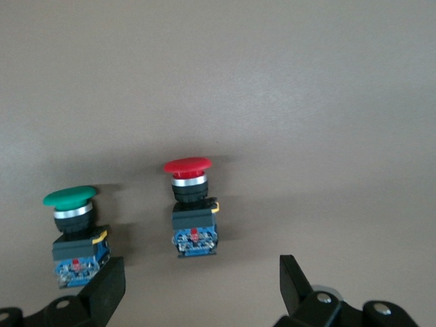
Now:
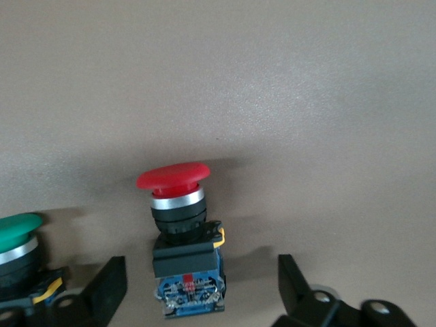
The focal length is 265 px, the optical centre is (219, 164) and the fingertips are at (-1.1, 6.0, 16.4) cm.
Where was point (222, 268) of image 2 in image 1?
[216, 228]
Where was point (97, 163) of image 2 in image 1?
[134, 154]
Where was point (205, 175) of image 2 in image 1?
[208, 166]
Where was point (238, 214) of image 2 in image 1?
[229, 193]
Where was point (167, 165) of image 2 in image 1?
[183, 158]
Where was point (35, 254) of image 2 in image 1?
[91, 213]
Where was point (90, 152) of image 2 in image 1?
[128, 146]
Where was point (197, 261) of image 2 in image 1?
[200, 220]
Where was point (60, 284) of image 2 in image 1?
[106, 235]
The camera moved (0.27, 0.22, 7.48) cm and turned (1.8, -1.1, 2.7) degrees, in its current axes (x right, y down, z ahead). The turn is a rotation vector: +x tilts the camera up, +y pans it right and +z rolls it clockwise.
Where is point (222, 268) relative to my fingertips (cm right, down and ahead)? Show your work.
In image 1: (216, 228)
Lens distortion: small
With the camera's turn undone = (216, 228) rotated by (-1.8, 1.1, -2.7) degrees = (224, 237)
Shift in y = 237 − 268 = -31 px
Pixels from centre = 237 − 164 = 73 px
Depth = (focal length × move down − pixels from centre × move ahead) ÷ shift = (265 × 0.22 − 73 × 7.48) ÷ (-31) = (58.3 − 546.04) ÷ (-31) = -487.74 ÷ (-31) = 15.7 cm
Right of the camera = (x − centre x) × depth ÷ focal length = (222 − 219) × 15.7 ÷ 265 = 0.2 cm
Down from the camera = (y − centre y) × depth ÷ focal length = (268 − 164) × 15.7 ÷ 265 = 6.2 cm
From the fingertips = (right, down, depth) − fingertips = (0.2, 6.2, 15.7) − (-1.1, 6.0, 16.4) = (1.3, 0.2, -0.7) cm
Is that point where the fingertips would close? yes
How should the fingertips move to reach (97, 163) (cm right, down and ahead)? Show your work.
In image 1: (134, 154)
Lens distortion: small
With the camera's turn undone = (134, 154) rotated by (-1.8, 1.1, -2.7) degrees = (139, 166)
Shift in x = 139 − 97 = 42 px
Pixels from centre = 139 − 219 = -80 px
Depth = (focal length × move right − pixels from centre × move ahead) ÷ shift = (265 × 0.27 − (-80) × 7.48) ÷ 42 = (71.55 − (-598.4)) ÷ 42 = 669.95 ÷ 42 = 16.0 cm
Right of the camera = (x − centre x) × depth ÷ focal length = (97 − 219) × 16.0 ÷ 265 = -7.4 cm
Down from the camera = (y − centre y) × depth ÷ focal length = (163 − 164) × 16.0 ÷ 265 = -0.1 cm
From the fingertips = (right, down, depth) − fingertips = (-7.4, -0.1, 16.0) − (-1.1, 6.0, 16.4) = (-6.3, -6.1, -0.4) cm
Is that point where the fingertips would close? no
